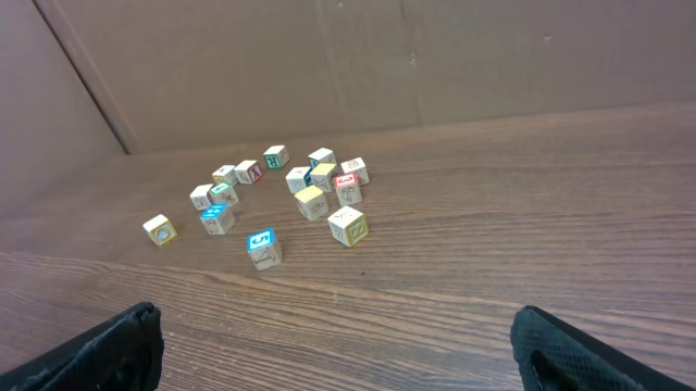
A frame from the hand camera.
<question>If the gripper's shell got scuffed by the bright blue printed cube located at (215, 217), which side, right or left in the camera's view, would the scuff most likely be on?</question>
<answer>left</answer>
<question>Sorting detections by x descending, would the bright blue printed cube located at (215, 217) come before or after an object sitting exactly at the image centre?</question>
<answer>after</answer>
